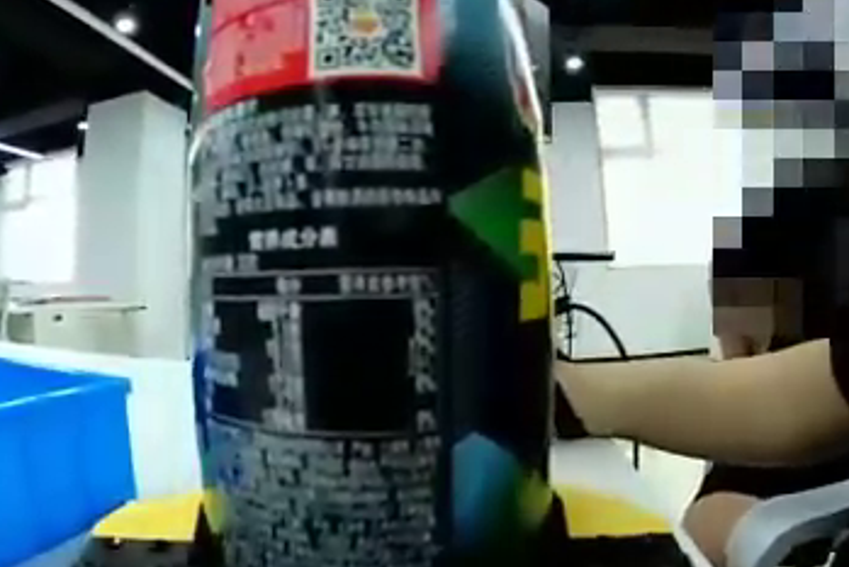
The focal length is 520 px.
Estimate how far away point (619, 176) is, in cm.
404.1
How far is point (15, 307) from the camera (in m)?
2.330
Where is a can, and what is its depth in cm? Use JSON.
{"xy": [370, 288], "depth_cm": 6.6}
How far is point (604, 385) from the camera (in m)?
0.351
